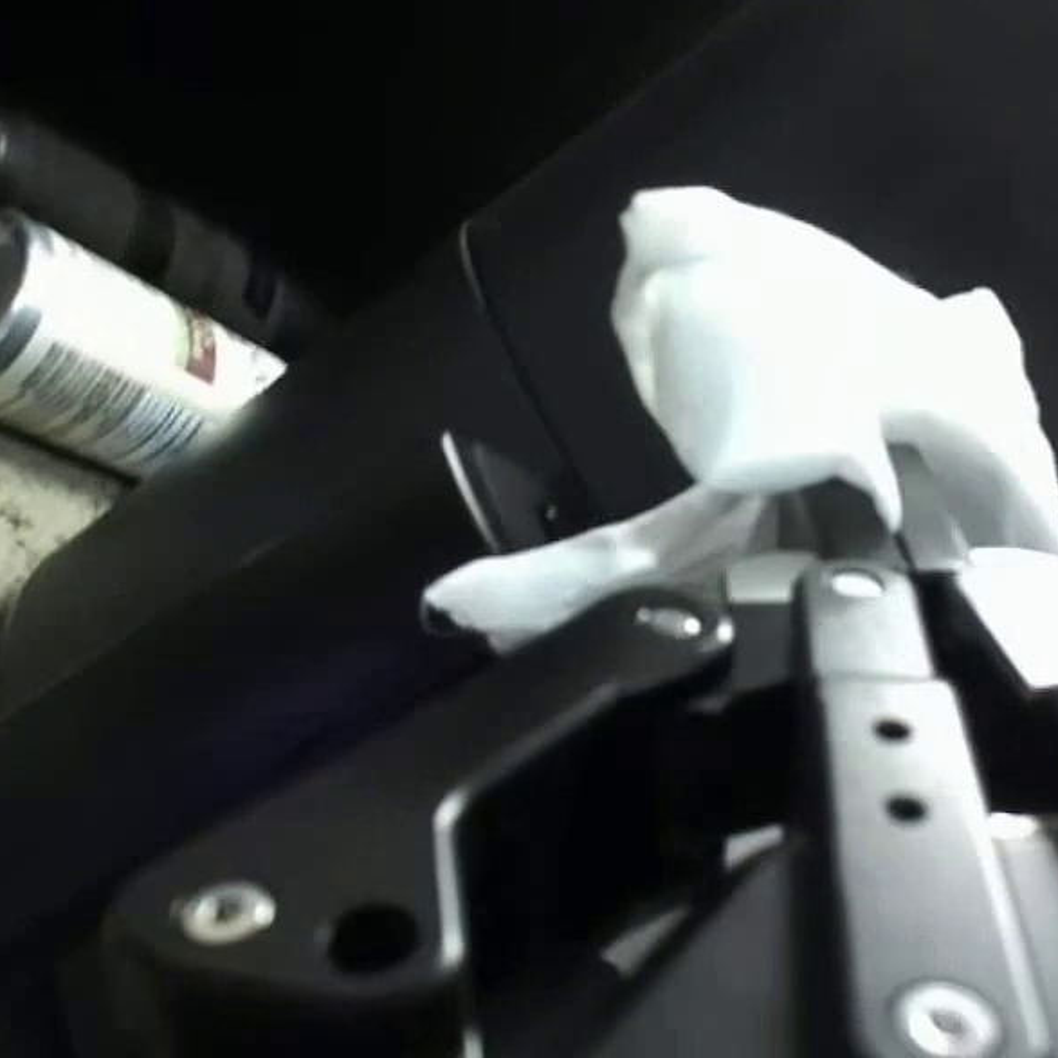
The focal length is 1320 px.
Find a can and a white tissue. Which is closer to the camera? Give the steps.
Can: pixel (44, 339), depth ≈ 35.3 cm
White tissue: pixel (804, 361), depth ≈ 15.0 cm
Depths: 15.0 < 35.3
Closer: white tissue
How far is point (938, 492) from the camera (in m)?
0.154
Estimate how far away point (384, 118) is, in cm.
43.8
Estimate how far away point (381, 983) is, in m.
0.087
